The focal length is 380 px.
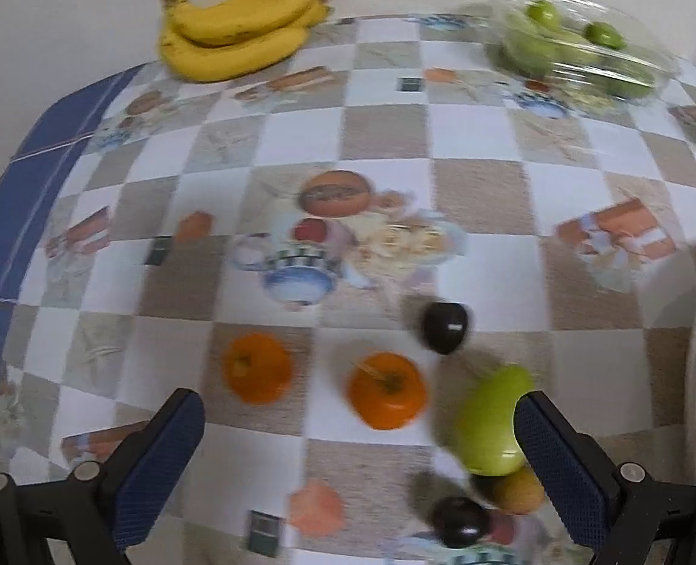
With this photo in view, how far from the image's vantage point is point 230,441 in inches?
7.23

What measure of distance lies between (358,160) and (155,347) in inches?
7.36

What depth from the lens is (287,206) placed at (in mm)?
245

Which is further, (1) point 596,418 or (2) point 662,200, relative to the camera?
(2) point 662,200

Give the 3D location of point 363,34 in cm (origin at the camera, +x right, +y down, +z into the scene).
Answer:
(1.5, -26.8, 34.1)

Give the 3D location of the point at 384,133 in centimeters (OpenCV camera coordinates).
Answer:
(2.7, -11.0, 26.0)

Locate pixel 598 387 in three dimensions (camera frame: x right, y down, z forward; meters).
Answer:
(0.136, 0.058, 0.165)

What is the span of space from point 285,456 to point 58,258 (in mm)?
277

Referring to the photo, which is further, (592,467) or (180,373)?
(180,373)

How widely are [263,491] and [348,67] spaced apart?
1.129ft

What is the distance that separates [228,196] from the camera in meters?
0.257

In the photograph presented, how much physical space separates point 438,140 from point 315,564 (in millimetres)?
276

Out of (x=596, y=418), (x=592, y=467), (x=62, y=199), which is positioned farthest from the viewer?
(x=62, y=199)

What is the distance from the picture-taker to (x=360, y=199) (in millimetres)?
238

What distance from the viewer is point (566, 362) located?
0.572ft

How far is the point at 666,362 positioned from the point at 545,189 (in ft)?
0.457

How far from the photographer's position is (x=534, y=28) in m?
0.246

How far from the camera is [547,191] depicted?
0.220 meters

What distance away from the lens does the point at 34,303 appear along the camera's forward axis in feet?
0.829

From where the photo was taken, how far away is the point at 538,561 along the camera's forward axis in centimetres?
13.0

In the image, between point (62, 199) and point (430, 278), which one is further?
point (62, 199)

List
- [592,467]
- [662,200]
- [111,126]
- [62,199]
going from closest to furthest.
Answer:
[592,467]
[662,200]
[62,199]
[111,126]

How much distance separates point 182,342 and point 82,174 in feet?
0.846
